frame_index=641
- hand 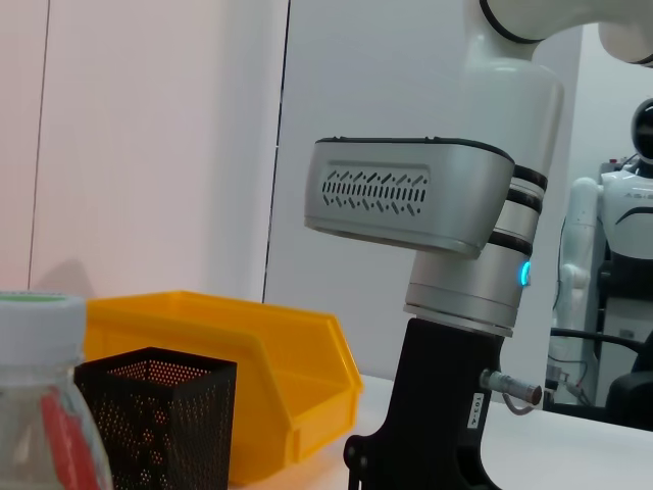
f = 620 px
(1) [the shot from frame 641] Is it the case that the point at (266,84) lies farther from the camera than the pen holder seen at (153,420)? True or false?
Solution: True.
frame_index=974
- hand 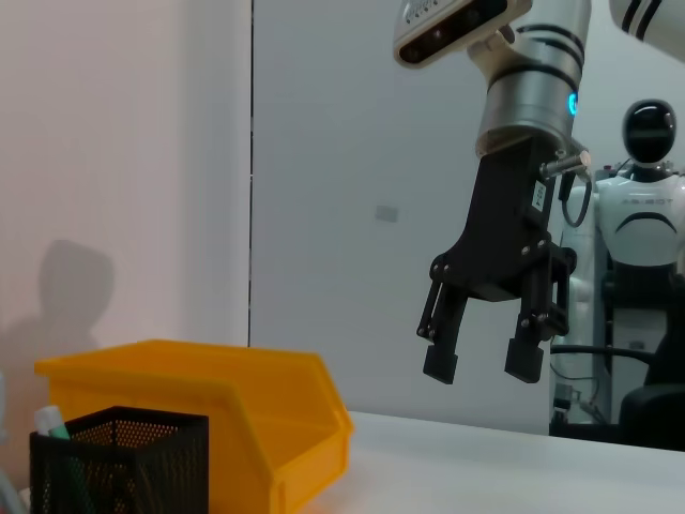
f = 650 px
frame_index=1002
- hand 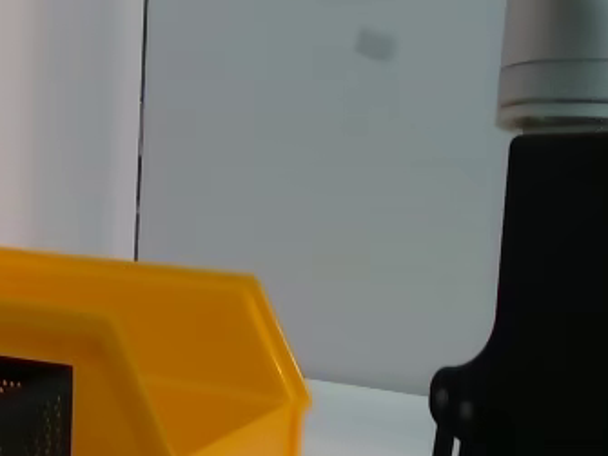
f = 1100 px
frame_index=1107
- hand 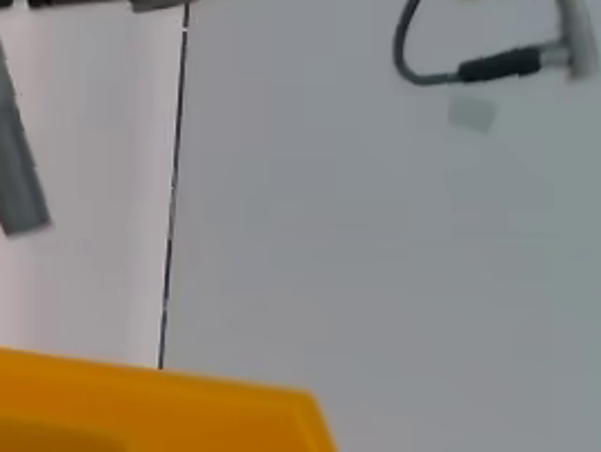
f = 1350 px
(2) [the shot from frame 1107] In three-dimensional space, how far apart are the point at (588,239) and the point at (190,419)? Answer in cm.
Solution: 32.5
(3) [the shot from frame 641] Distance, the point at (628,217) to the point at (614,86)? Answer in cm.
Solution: 57.2
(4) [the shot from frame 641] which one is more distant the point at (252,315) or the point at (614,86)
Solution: point at (614,86)
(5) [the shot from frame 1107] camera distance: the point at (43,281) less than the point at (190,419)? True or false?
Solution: False.
